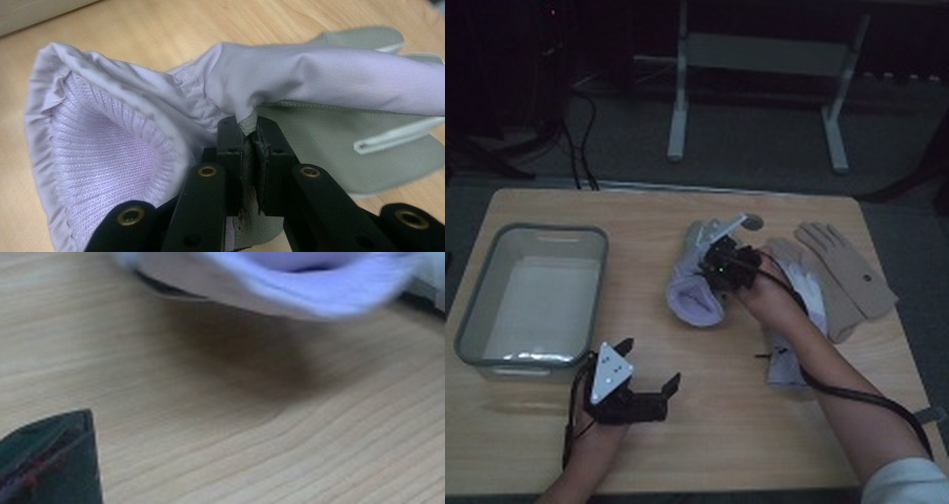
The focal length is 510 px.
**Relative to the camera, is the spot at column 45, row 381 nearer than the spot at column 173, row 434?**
No.

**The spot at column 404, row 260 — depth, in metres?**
Roughly 0.211 m.

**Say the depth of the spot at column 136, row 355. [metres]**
Roughly 0.255 m.

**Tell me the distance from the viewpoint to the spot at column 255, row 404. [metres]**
Roughly 0.221 m.

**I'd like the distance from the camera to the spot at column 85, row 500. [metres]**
Roughly 0.085 m.

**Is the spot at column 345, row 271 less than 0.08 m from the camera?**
No.

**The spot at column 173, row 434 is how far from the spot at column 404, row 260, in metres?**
Roughly 0.121 m.

